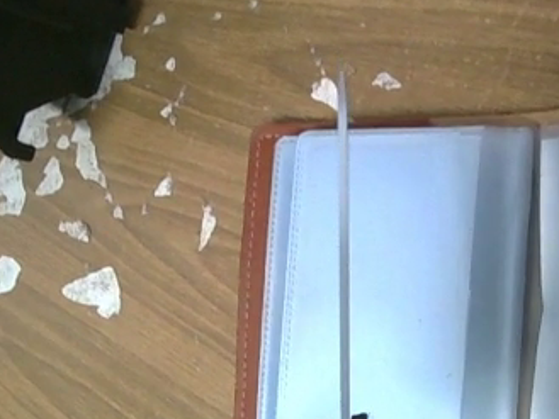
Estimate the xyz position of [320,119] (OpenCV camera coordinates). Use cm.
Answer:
(1.2, -2.6, 19.2)

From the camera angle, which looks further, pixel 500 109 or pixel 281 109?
pixel 281 109

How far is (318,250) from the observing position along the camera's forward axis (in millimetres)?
176

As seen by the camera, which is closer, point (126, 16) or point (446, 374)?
point (446, 374)

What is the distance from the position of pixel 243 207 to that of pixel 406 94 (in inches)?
2.30

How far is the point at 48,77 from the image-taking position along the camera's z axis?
0.235 meters

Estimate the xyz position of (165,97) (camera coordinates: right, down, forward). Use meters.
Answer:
(-0.038, -0.038, 0.233)

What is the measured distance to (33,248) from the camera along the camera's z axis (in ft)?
0.906

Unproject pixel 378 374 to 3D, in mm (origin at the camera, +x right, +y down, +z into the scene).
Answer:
(24, 41, 162)

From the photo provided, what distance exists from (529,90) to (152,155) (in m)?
0.131

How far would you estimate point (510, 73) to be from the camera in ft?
0.515

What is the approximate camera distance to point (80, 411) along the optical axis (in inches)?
9.84

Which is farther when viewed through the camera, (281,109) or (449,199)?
(281,109)

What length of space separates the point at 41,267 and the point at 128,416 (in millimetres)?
75

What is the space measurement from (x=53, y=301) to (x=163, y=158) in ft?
0.260

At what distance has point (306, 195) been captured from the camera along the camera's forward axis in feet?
0.590

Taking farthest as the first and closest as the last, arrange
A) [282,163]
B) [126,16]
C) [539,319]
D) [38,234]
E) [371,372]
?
[38,234] → [126,16] → [282,163] → [371,372] → [539,319]

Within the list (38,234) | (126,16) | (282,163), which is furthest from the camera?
(38,234)

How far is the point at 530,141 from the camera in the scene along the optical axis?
0.478 ft

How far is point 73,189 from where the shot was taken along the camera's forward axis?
26.2 cm

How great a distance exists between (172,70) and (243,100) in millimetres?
36

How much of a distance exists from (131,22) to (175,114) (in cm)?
4.4

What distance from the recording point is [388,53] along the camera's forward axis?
17.9cm
